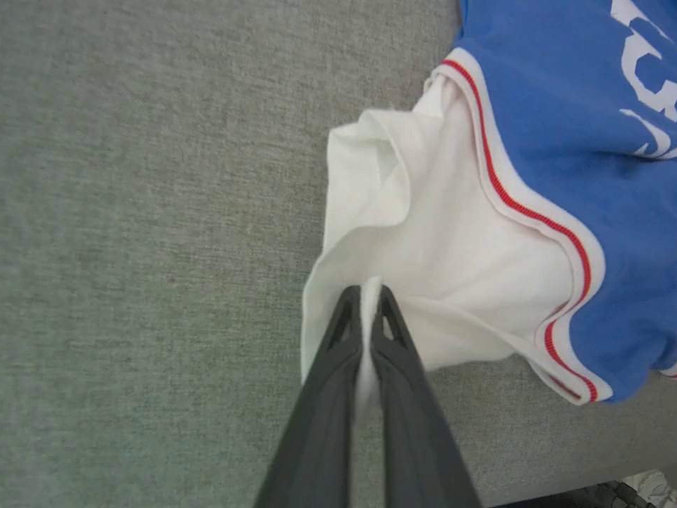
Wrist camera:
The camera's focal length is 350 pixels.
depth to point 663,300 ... 5.7 in
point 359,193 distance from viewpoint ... 4.5 in
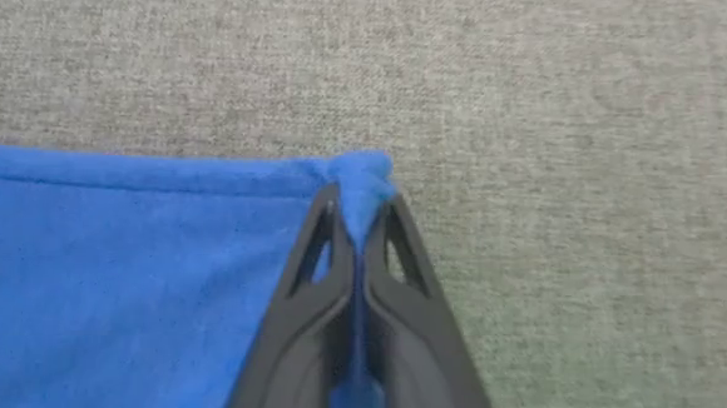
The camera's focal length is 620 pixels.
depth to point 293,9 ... 5.6 in
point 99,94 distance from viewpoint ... 5.2 in
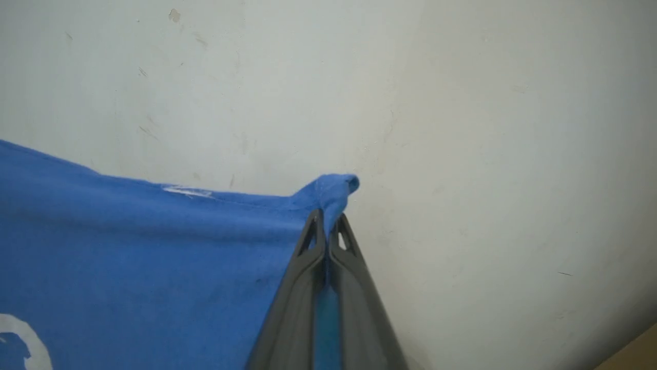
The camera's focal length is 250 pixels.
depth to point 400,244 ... 19.4 in
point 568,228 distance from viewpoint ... 17.6 in
